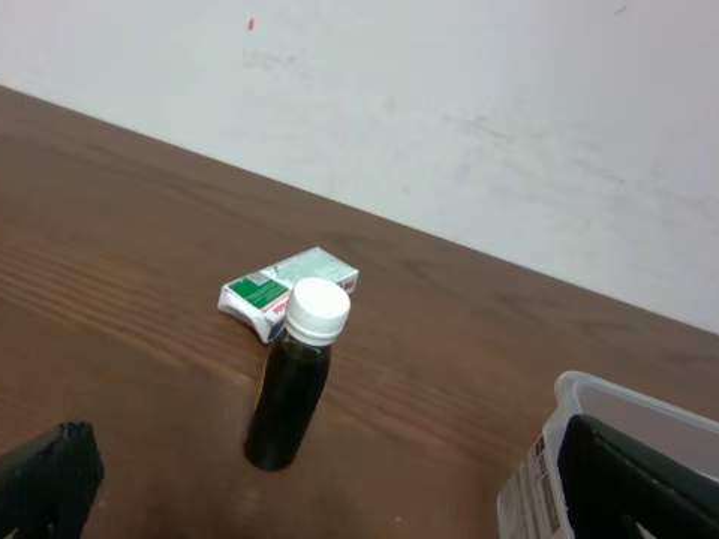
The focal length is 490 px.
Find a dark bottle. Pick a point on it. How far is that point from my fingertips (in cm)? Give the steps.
Where the fingertips would meet: pixel (313, 443), depth ≈ 9.5 cm
Dark bottle: pixel (319, 304), depth ≈ 23.2 cm
Forward = object depth - fingertip depth = 23.2 - 9.5 = 13.7 cm
Right of the fingertips ≈ 0.2 cm
Down from the fingertips ≈ -1.8 cm
Distance = sqrt(forward^2 + right^2 + down^2) = sqrt(13.7^2 + 0.2^2 + (-1.8)^2) = 13.8 cm
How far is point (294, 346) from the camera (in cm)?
23.8
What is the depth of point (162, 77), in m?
0.589
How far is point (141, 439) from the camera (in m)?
0.271
